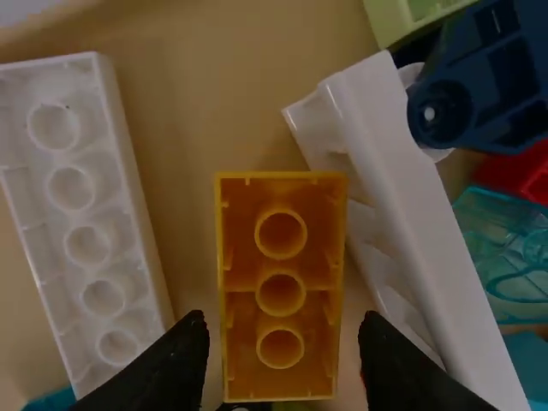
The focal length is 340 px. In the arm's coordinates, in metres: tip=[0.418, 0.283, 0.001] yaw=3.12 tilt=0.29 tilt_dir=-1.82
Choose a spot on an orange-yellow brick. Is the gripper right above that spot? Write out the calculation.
Orange-yellow brick: pixel (281, 295)
Where the gripper would land: (283, 330)
Error right in the image ≈ -0.001 m
Error up in the image ≈ 0.013 m
Image right, in the arm's axes = (cos(yaw), sin(yaw)) = (cos(3.12), sin(3.12)) = (-1.000, 0.022)
Image up, in the arm's axes = (-sin(yaw), cos(yaw)) = (-0.022, -1.000)
Move = error right × image right + error up × image up = -0.001 × (-1.000, 0.022) + 0.013 × (-0.022, -1.000) = (0.001, -0.013) m
Target = tip + move = (0.418, 0.283) + (0.001, -0.013) = (0.419, 0.270) m
Length of the move = √(0.001² + (-0.013)²) = 0.013 m
Lined up (within 0.02 m)? 0.013 < 0.02, so yes
